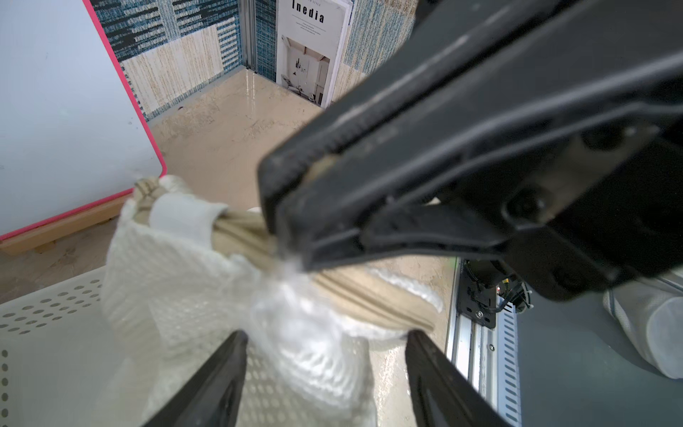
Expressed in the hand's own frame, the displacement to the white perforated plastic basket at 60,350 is 12.9 inches left, 7.4 inches down and 4.8 inches forward.
